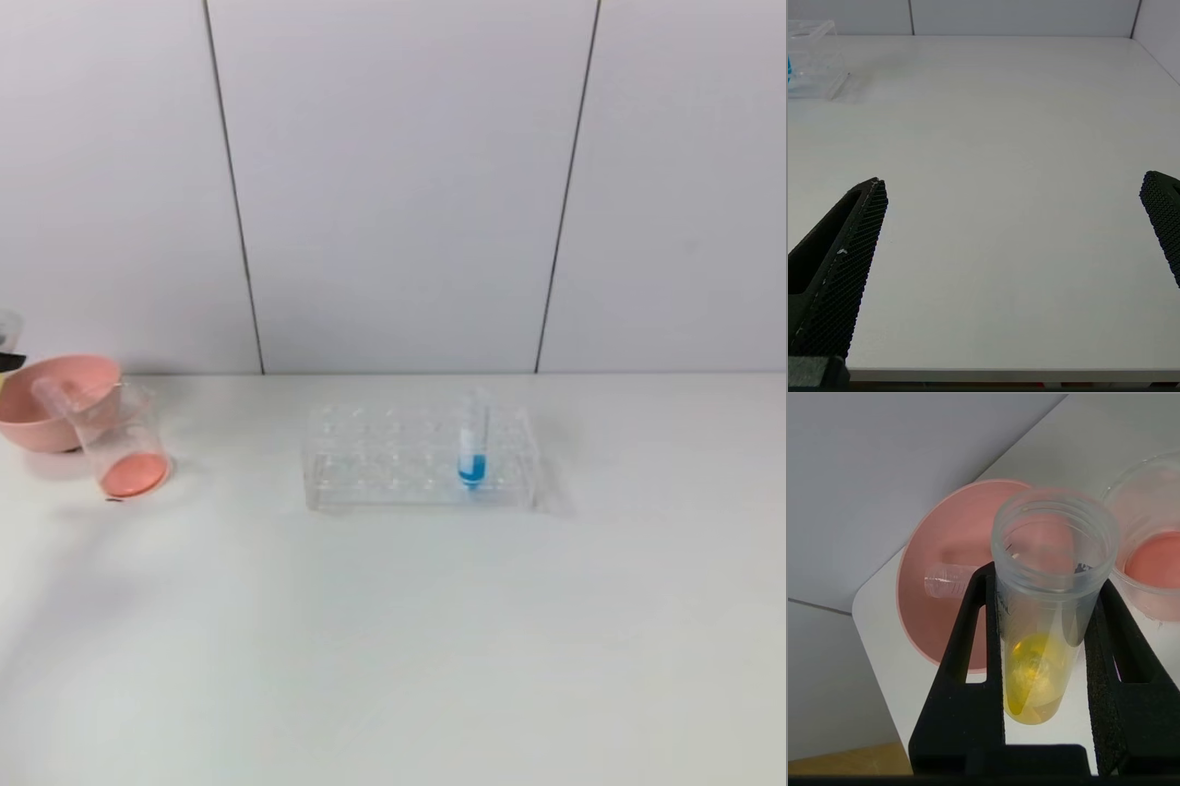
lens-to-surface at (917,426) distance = 0.30 meters
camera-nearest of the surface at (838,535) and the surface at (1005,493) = the surface at (1005,493)
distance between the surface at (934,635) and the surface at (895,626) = 0.11 meters
